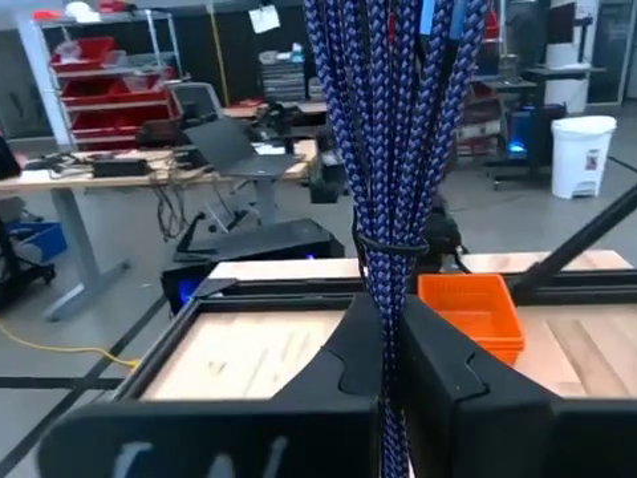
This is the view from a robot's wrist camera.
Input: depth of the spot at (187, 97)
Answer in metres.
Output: around 3.46 m
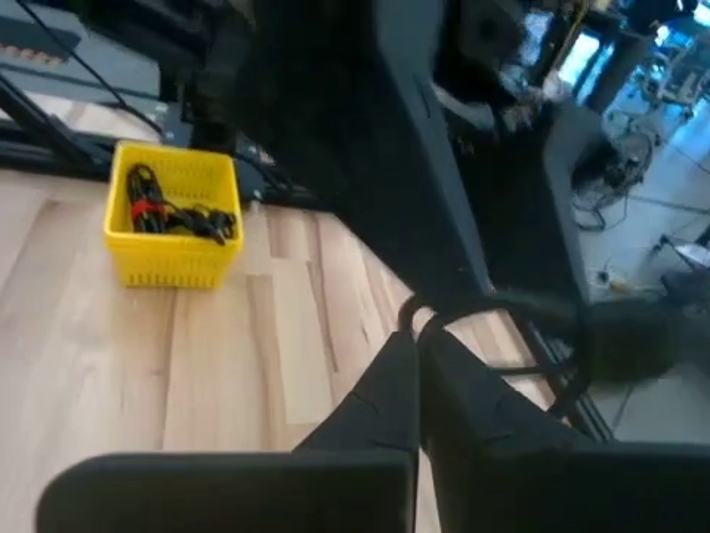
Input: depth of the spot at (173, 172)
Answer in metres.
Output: around 0.52 m
